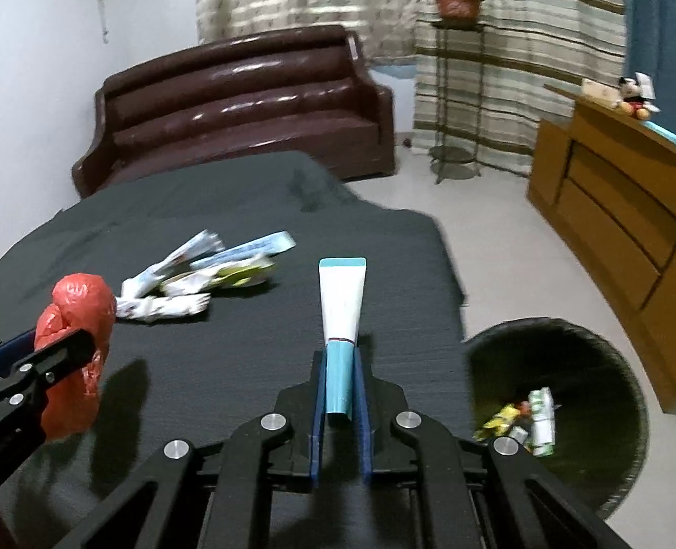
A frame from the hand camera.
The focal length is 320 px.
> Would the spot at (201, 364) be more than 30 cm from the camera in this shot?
no
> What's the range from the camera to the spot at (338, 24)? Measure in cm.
162.4 cm
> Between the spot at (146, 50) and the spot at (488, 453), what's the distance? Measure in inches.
110.9 in
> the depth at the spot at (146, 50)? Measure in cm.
162.2 cm
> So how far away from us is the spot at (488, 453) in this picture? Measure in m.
0.061 m
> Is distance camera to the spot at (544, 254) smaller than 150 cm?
yes
